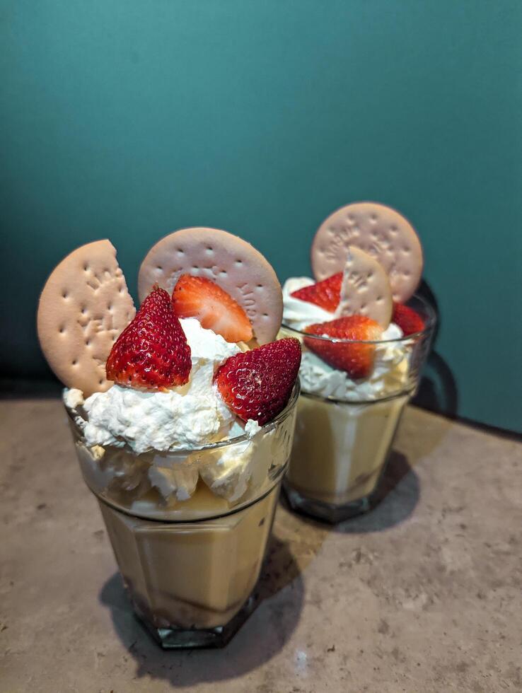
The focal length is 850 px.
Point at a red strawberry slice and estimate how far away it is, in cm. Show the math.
Pixel: (151, 348)
Edges: (139, 387), (167, 293)
Size in pixels = √((167 − 139)² + (387 − 293)²) = 98 px
Real size ≈ 3.4 cm
Depth = focal length × real size / size in pixels = 850 × 3.4 / 98 = 29.5 cm
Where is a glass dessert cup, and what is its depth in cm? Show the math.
Pixel: (190, 533)
Edges: (165, 648), (296, 385)
Size in pixels = √((296 − 165)² + (648 − 385)²) = 294 px
Real size ≈ 11.2 cm
Depth = focal length × real size / size in pixels = 850 × 11.2 / 294 = 32.4 cm
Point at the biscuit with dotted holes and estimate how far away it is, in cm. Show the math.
Pixel: (83, 316)
Edges: (73, 387), (96, 241)
Size in pixels = √((96 − 73)² + (387 − 241)²) = 148 px
Real size ≈ 5.6 cm
Depth = focal length × real size / size in pixels = 850 × 5.6 / 148 = 32.2 cm
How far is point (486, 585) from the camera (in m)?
0.381
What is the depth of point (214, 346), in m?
0.319
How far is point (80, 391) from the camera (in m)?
0.319
